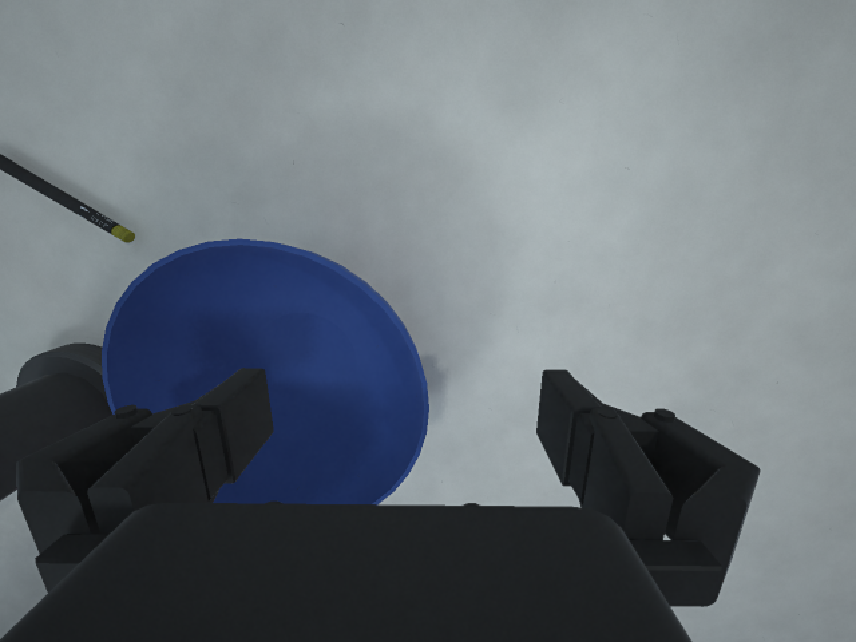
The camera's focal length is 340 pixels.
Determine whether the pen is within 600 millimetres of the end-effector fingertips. Yes
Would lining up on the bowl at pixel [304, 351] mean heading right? No
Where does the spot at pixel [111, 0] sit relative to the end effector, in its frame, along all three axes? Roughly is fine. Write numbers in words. One hundred seventy-nine millimetres left, one hundred ninety millimetres up, one hundred twenty-nine millimetres forward
